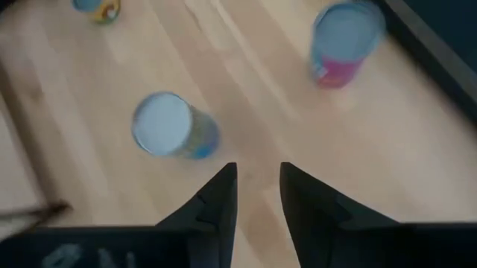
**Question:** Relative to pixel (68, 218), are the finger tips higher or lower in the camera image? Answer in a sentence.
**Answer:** In the camera image, the finger tips appear higher than pixel (68, 218).

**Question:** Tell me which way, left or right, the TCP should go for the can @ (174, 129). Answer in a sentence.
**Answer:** Horizontally, the can @ (174, 129) is offset from the gripper to the left.

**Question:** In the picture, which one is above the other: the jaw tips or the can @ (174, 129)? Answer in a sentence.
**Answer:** The can @ (174, 129) appears above the jaw tips in the picture.

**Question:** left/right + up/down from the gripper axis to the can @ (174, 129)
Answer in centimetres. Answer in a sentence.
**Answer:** In the gripper's own frame, pointing the fingers straight at the can @ (174, 129) calls for a shift of 7.4 cm to the left and 2.6 cm down.

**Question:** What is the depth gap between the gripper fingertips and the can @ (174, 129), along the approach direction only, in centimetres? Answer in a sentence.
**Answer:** Measured along the approach axis, the fingertips are short of the can @ (174, 129) by 12.8 cm.

